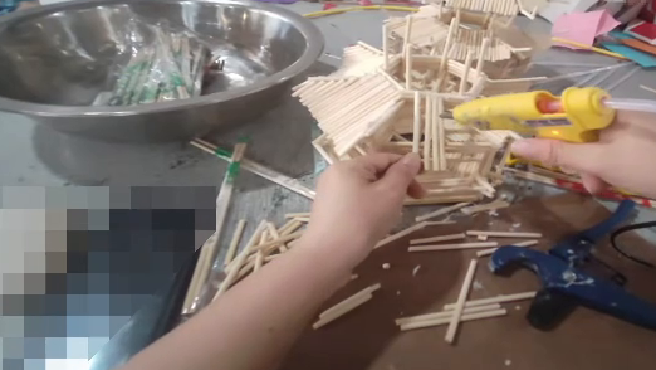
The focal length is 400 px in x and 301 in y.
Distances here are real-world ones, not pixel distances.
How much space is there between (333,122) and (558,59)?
523 mm

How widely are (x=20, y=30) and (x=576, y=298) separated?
555mm

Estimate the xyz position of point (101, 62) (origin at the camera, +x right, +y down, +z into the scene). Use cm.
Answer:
(-23.9, -17.7, 45.4)

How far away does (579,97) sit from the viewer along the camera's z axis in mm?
176

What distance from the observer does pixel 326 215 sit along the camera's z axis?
0.860 ft

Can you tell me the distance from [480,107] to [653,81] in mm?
566

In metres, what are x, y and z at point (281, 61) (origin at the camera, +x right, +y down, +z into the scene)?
(-0.058, -0.196, 0.469)

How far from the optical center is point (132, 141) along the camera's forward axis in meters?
0.44

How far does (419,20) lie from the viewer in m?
0.45

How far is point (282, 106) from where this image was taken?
48.0 centimetres

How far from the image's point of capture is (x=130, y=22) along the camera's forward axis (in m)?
0.47

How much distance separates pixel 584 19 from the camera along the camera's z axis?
61.3 centimetres

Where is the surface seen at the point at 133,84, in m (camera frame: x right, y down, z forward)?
(-0.195, -0.140, 0.435)

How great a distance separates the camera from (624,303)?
29.8 cm

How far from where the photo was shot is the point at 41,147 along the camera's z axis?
445 millimetres
